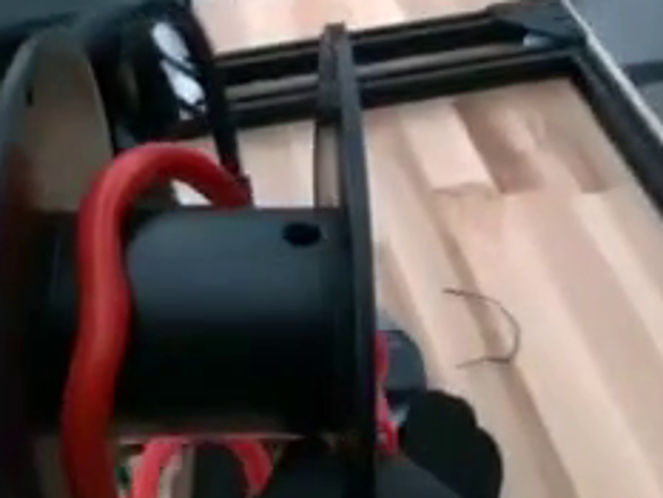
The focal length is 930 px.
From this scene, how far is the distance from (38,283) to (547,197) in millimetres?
590

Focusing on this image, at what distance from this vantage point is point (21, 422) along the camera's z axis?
0.321 ft

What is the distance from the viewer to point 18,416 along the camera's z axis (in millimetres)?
97

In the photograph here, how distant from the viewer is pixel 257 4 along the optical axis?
82.2 centimetres

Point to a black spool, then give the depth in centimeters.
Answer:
[192, 317], 10.9 centimeters

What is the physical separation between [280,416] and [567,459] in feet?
1.45

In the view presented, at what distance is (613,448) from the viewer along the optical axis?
52.7 cm

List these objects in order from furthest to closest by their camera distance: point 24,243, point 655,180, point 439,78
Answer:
point 439,78 → point 655,180 → point 24,243

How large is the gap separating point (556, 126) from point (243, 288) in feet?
2.10

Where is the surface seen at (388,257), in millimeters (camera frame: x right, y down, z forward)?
(36, 7, 625)

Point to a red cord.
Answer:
[101,328]

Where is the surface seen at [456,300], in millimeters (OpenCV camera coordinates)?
(78, 34, 600)

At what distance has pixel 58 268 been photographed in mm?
111

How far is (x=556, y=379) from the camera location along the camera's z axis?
1.834 ft

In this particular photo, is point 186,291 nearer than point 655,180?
Yes

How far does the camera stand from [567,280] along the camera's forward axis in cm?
61.3

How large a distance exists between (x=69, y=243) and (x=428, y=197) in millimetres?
561

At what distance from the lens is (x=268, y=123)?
71.6 cm
